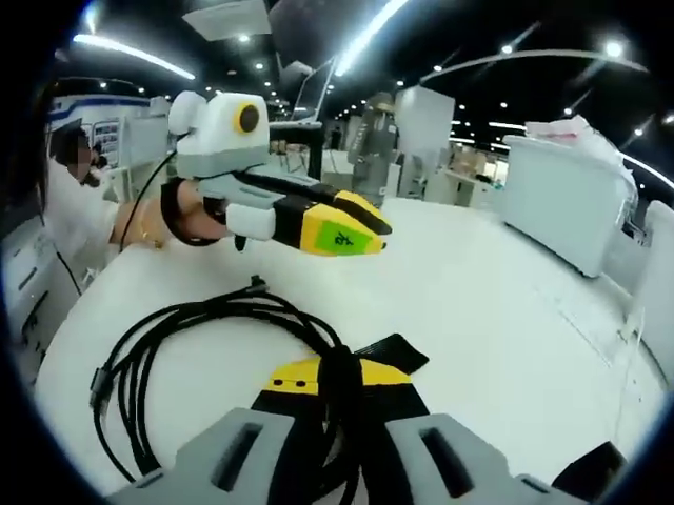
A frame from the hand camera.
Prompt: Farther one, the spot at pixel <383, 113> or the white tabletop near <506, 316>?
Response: The spot at pixel <383, 113>.

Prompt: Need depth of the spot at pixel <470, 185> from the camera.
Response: 310.2 centimeters.

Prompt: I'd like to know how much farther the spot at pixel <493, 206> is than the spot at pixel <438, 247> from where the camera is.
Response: 196.9 centimeters.

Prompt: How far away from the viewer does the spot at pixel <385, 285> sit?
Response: 21.3 centimeters.

